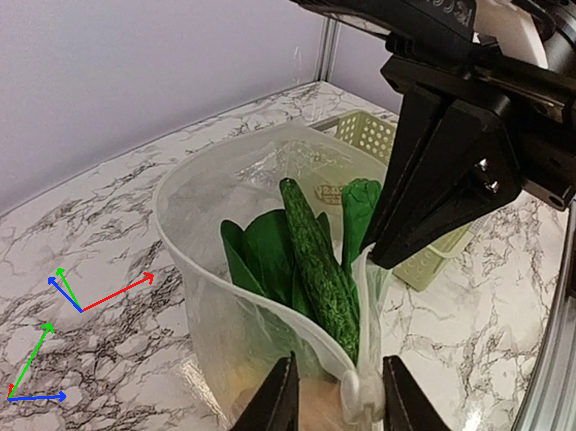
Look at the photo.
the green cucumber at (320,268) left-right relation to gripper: left
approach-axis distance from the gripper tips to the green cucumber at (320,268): 11.0 cm
